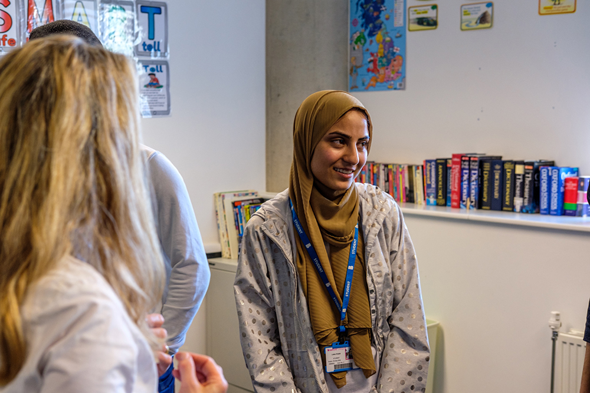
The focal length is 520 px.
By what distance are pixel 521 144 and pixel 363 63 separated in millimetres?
1239

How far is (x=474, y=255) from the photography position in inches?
110

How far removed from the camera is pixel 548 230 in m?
2.52

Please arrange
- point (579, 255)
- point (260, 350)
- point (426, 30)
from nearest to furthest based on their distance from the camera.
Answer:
1. point (260, 350)
2. point (579, 255)
3. point (426, 30)

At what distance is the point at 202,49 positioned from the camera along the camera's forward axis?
11.5 feet

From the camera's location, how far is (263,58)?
385cm

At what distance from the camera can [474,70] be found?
314 centimetres

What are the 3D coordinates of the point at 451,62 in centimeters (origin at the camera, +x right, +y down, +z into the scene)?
(98, -84, 325)

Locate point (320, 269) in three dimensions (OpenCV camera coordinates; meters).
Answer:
(0.08, 0.24, 1.70)

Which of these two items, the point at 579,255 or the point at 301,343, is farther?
the point at 579,255

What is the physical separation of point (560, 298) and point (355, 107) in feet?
5.10

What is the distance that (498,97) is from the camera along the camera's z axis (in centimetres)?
304

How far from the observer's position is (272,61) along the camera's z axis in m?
3.83

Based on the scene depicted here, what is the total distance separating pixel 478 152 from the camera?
10.3ft

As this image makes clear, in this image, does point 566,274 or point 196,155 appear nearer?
point 566,274

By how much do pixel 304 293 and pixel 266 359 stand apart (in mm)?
239

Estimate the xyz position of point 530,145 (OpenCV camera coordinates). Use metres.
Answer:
(1.33, -0.29, 2.94)

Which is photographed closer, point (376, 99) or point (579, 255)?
point (579, 255)

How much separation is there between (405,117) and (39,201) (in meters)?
3.06

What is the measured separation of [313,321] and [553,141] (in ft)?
6.40

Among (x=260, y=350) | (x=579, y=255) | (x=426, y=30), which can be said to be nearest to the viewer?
(x=260, y=350)

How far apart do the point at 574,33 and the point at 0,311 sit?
9.74ft

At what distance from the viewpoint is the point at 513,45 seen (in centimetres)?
297
